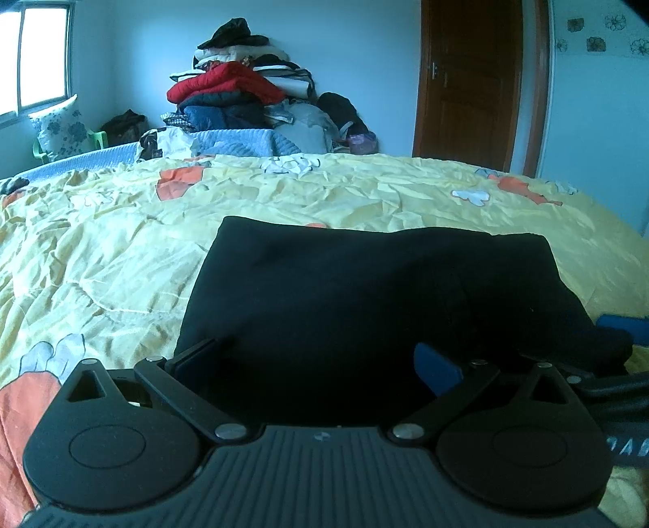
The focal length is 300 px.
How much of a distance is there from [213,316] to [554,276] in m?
0.23

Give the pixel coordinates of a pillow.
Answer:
(61, 126)

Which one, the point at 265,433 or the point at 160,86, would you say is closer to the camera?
the point at 265,433

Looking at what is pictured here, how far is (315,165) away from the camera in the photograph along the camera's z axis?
1.568 ft

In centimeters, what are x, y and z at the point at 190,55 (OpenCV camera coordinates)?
(-102.5, -169.7, 173.1)

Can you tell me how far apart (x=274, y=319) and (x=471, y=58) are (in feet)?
7.91

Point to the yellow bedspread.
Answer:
(102, 252)

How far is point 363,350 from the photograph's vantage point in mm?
141

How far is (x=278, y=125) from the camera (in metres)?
1.61

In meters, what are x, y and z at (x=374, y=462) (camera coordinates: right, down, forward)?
(0.011, 0.038, 0.051)

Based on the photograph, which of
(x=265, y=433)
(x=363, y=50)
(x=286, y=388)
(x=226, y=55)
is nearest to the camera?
(x=265, y=433)

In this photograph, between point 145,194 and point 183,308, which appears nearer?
point 183,308

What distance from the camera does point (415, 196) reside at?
1.175ft

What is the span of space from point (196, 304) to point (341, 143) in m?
1.86

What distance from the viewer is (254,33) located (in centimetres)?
167.8

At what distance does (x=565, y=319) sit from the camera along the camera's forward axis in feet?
0.46

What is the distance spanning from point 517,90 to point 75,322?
2.63m

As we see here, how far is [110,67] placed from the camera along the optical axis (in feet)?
5.50

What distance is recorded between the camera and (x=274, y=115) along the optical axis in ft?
5.22
